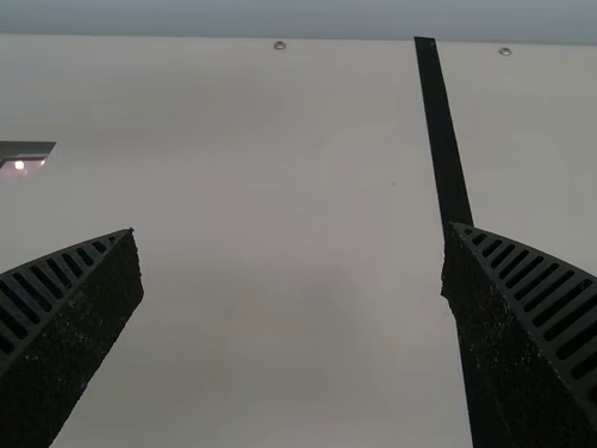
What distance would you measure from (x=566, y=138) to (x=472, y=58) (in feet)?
0.494

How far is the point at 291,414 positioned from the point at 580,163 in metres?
0.338

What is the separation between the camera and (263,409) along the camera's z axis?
0.911 feet

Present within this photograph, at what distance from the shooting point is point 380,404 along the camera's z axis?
0.277m

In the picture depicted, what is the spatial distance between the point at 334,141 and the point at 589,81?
11.60 inches

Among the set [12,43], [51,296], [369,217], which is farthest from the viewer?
[12,43]

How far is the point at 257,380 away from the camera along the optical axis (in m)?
0.290

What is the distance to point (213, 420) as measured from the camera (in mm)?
275

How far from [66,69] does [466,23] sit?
470mm

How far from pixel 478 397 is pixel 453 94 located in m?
0.320

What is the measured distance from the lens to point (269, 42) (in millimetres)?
557

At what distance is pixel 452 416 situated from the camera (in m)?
0.270

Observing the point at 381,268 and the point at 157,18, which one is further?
the point at 157,18

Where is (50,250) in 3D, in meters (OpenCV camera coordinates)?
(-0.189, 0.021, 0.363)

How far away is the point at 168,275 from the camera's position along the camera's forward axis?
0.344m

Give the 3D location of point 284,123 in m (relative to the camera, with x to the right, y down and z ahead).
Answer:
(-0.013, -0.097, 0.458)

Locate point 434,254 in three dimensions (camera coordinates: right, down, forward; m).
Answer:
(0.103, 0.023, 0.351)

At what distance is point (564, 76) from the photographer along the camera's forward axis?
498mm

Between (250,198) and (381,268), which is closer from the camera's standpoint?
(381,268)

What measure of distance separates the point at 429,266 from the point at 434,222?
0.044 m

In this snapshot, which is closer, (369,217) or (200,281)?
(200,281)

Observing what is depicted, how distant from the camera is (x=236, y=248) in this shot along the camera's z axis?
1.177ft

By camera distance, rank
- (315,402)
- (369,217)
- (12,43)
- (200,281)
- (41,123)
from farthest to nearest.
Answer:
1. (12,43)
2. (41,123)
3. (369,217)
4. (200,281)
5. (315,402)
